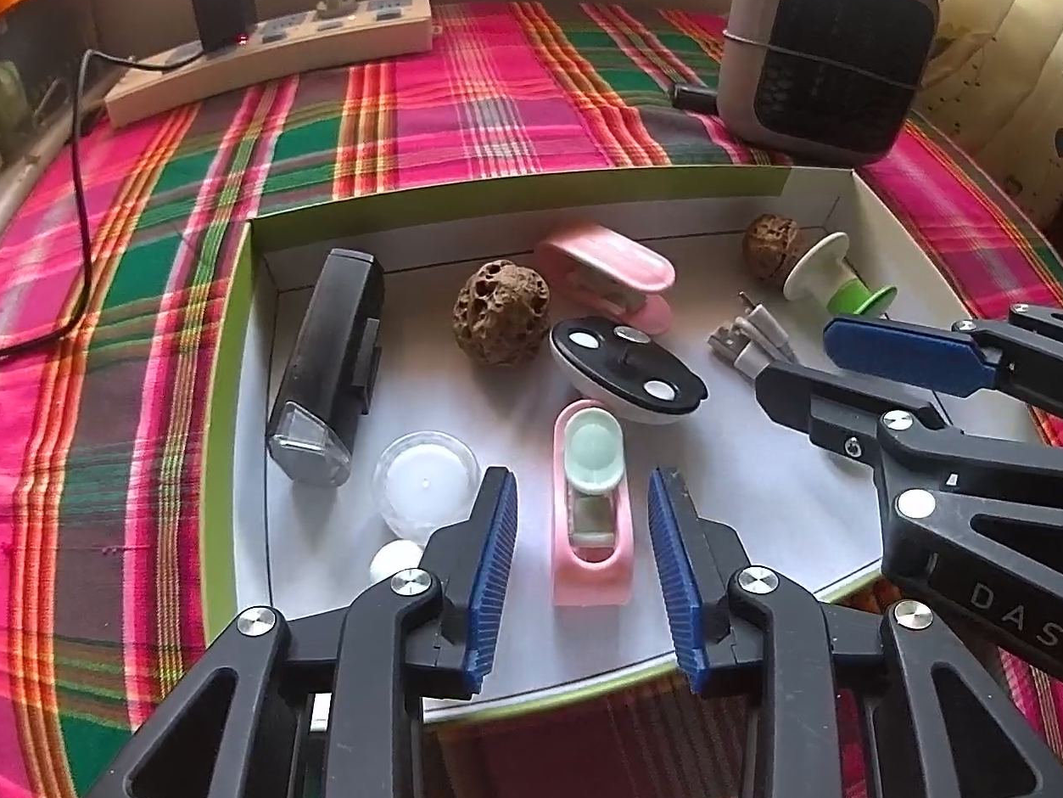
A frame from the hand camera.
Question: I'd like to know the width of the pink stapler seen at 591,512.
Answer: 1.7cm.

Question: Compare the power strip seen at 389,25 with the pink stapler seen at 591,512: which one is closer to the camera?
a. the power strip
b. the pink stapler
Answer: b.

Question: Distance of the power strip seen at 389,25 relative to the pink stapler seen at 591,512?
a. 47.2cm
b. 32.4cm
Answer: b.

